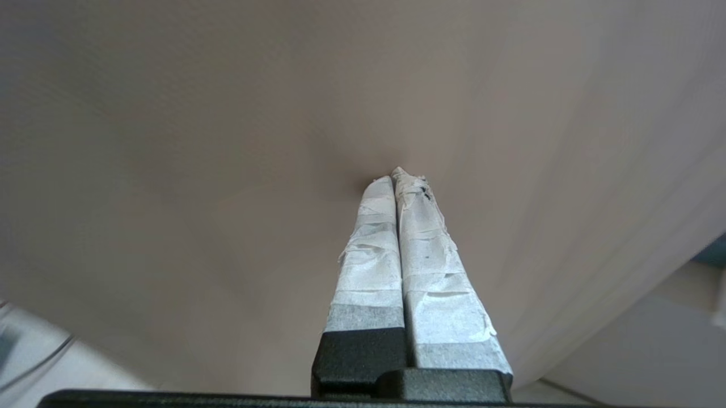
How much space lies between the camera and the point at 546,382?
72.2cm

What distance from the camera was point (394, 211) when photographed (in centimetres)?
11.6

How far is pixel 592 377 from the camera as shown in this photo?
616 mm

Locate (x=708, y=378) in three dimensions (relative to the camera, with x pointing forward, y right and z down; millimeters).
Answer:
(477, 454, 229)

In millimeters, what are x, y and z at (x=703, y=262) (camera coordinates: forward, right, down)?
(413, 387, 65)

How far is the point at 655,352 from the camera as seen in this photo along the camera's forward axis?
0.487 m

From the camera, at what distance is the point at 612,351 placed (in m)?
0.531

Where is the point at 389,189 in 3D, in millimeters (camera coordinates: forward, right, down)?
(129, 8, -6)

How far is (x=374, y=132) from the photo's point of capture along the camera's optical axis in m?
0.136

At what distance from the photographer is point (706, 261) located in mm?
411

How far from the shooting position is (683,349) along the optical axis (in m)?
0.457

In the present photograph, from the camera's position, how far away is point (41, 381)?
80.4cm
